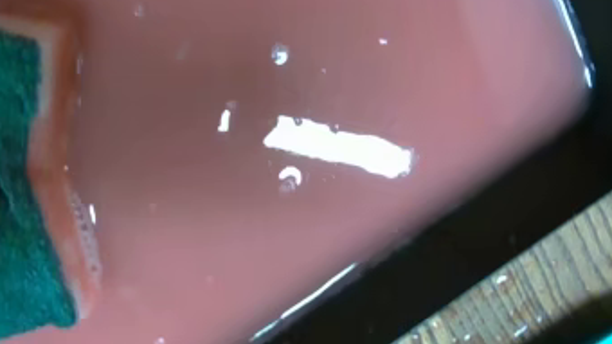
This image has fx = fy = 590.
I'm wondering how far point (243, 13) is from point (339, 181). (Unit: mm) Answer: 65
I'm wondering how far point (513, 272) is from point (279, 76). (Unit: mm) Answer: 130
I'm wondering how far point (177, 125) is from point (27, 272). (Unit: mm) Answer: 62
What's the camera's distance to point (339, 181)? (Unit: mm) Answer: 205
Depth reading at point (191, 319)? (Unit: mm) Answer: 206
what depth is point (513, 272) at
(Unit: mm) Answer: 243
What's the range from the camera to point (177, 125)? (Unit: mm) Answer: 186
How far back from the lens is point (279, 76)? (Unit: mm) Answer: 190
